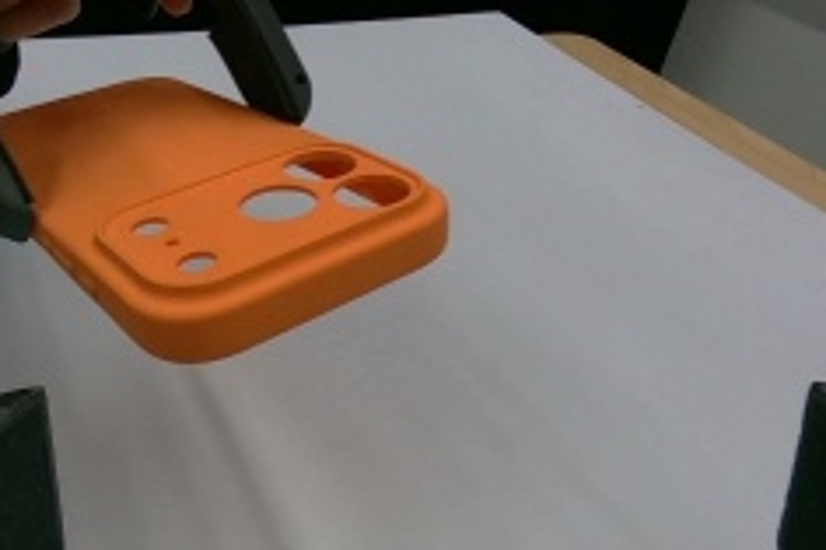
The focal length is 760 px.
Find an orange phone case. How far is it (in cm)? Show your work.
Location: (222, 218)
Edges: (54, 257), (357, 149)
Size in pixels = √((357 - 54)² + (257 - 149)²) = 322 px
Actual size ≈ 7.3 cm
Distance from the camera = focal length × actual size / size in pixels = 760 × 7.3 / 322 = 17.2 cm
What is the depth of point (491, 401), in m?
0.299
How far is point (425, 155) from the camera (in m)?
0.453
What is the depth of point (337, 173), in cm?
18.4
